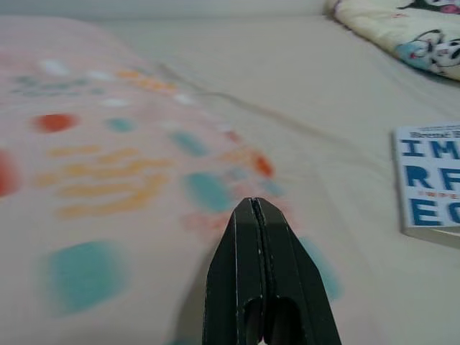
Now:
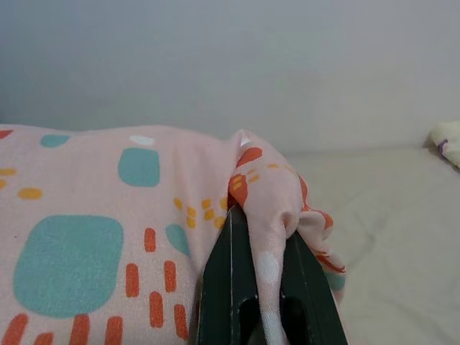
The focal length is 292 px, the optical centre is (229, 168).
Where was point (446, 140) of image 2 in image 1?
[339, 1]
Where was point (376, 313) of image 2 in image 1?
[234, 113]
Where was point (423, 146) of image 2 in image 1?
[322, 13]
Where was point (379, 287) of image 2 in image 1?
[244, 98]
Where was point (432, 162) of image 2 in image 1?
[324, 22]
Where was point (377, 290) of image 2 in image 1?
[241, 99]
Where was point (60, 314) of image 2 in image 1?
out of view
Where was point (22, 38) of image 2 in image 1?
out of view
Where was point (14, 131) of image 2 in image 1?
out of view
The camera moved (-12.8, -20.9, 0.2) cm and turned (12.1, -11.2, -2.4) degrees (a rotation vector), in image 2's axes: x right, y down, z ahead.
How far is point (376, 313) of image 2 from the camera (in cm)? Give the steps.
Same point in image 1: (234, 113)
Lens distortion: small
Without the rotation = (234, 113) rotated by (-12.1, 11.2, 2.4) degrees = (293, 176)
Shift in y = 176 - 313 = -137 px
Pixels from centre = 176 - 168 = 8 px
Depth = (focal length × move down - pixels from centre × move ahead) / shift = (292 × (-20.9) - 8 × 0.2) / (-137) = (-6102.8 - 1.6) / (-137) = -6104.4 / (-137) = 44.6 cm
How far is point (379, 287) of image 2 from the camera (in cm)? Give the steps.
Same point in image 1: (244, 98)
Lens distortion: small
Without the rotation = (244, 98) rotated by (-12.1, 11.2, 2.4) degrees = (303, 162)
Shift in y = 162 - 287 = -125 px
Pixels from centre = 162 - 168 = -6 px
Depth = (focal length × move down - pixels from centre × move ahead) / shift = (292 × (-20.9) - (-6) × 0.2) / (-125) = (-6102.8 - (-1.2)) / (-125) = -6101.6 / (-125) = 48.8 cm
